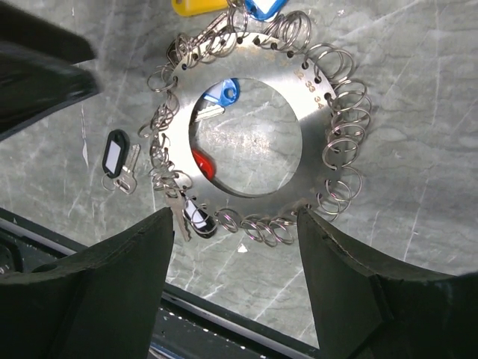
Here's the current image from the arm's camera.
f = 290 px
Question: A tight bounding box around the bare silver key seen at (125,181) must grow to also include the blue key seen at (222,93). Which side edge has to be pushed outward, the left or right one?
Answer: Right

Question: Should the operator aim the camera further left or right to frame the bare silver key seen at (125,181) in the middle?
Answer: Left

